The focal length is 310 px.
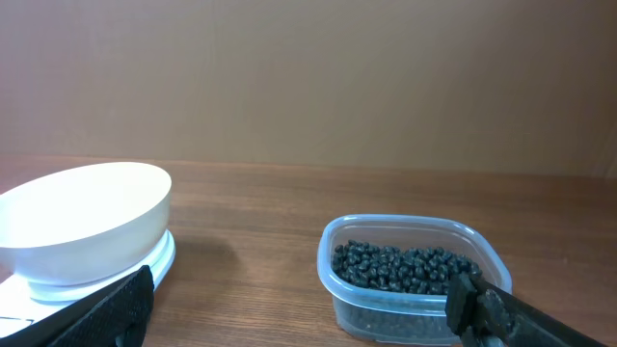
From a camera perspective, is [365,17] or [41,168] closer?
[365,17]

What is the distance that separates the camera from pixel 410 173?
60.6cm

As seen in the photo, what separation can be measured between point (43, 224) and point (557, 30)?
0.769 metres

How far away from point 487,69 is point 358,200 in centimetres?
31.8

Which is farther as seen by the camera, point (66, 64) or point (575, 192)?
point (66, 64)

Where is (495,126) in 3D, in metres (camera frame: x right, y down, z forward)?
(0.352, -0.085, 0.575)

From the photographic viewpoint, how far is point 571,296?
1.098 ft

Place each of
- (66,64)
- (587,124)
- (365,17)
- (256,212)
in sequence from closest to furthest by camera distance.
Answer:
1. (256,212)
2. (365,17)
3. (587,124)
4. (66,64)

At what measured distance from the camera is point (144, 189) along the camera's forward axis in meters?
0.386

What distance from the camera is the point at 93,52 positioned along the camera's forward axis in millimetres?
583

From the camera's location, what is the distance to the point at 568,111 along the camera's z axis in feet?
1.808

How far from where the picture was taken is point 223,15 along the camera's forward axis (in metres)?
0.535

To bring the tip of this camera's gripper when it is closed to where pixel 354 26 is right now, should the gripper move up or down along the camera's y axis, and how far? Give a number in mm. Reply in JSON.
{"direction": "up", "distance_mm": 281}

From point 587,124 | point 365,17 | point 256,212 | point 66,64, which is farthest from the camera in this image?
point 66,64

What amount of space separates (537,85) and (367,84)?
291mm

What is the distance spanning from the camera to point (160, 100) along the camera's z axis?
0.612 meters

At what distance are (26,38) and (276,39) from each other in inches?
18.67

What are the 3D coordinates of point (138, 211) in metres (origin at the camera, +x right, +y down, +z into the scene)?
(-0.207, 0.048, 0.385)

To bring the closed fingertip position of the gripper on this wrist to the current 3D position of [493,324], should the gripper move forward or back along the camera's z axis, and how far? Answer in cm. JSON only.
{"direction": "back", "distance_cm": 1.8}

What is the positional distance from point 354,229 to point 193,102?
432 millimetres

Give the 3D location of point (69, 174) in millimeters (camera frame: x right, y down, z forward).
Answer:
(-279, 3, 367)

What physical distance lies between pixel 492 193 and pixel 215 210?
468 millimetres

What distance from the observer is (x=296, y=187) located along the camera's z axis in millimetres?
554

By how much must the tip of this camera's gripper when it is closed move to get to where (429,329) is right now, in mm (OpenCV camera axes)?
(104, 95, 163)

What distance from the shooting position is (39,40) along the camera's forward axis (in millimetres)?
582

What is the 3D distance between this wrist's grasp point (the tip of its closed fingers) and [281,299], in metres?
0.256
